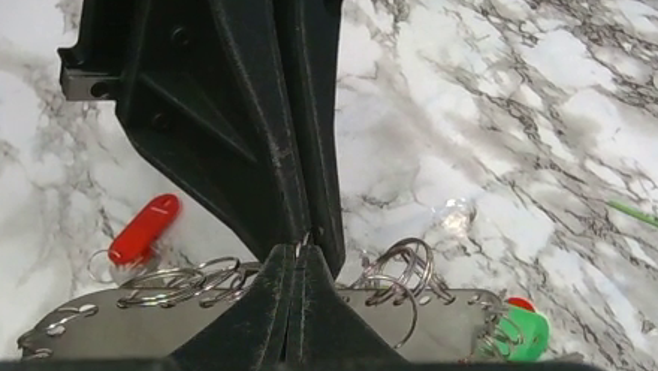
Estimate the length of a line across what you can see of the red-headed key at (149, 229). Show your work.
Physical size ≈ 4.6 cm
Opposite edges: (118, 263), (177, 199)
Apparent size = √((177 − 118)² + (263 − 199)²) = 87 px
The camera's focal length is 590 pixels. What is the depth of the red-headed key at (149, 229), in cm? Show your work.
Depth = focal length × physical size ÷ apparent size = 590 × 4.6 ÷ 87 = 31.2 cm
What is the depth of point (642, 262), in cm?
27.0
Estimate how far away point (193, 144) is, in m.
0.186
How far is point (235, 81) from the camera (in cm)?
15.6
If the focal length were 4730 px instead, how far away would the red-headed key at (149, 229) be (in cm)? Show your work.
Depth = focal length × physical size ÷ apparent size = 4730 × 4.6 ÷ 87 = 250.1 cm
